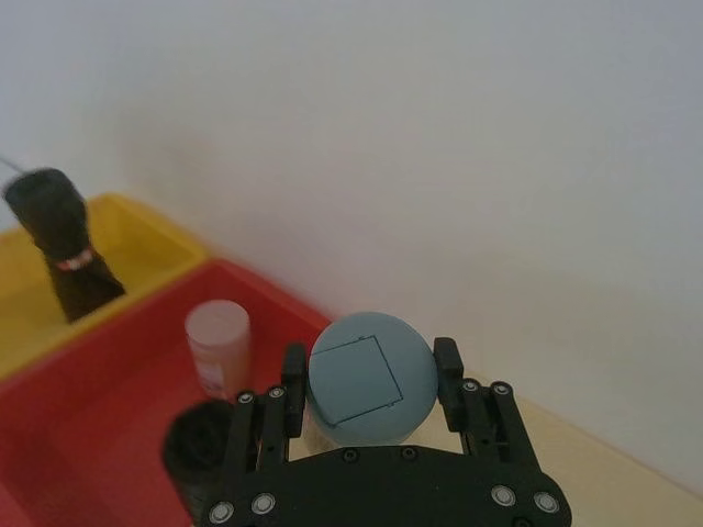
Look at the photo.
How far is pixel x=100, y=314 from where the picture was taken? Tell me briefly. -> Depth: 358 millimetres.
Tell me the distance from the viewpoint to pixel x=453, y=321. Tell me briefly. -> Maybe 343 millimetres.
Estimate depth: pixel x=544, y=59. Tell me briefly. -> Pixel x=544, y=59 sits about 212 millimetres away.
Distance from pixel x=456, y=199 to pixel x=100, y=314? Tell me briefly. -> ~301 millimetres
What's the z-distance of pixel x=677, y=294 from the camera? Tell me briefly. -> It's about 231 millimetres away.
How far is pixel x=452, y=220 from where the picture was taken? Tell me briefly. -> Roughly 295 millimetres.
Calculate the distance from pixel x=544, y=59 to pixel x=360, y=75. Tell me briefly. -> Best guess: 113 millimetres.
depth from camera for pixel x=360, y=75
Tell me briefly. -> It's 278 millimetres away.
